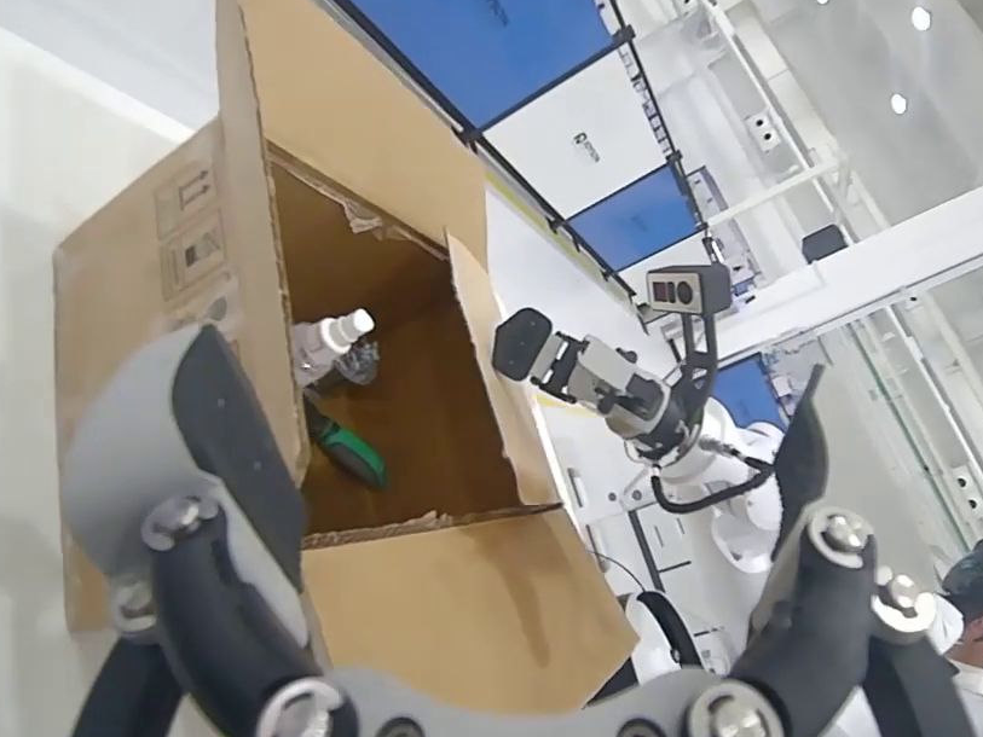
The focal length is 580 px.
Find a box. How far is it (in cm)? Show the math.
Location: (322, 196)
Opposite edges: (139, 178), (634, 638)
Size in the image = √((634 - 139)² + (638 - 178)²) = 676 px
Actual size ≈ 47.3 cm
Distance from the camera = focal length · actual size / size in the image = 580 · 47.3 / 676 = 40.6 cm
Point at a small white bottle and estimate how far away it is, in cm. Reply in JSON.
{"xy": [322, 342], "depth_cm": 38.1}
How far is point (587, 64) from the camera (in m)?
3.171
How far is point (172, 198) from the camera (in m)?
0.323
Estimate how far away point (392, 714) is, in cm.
6.0
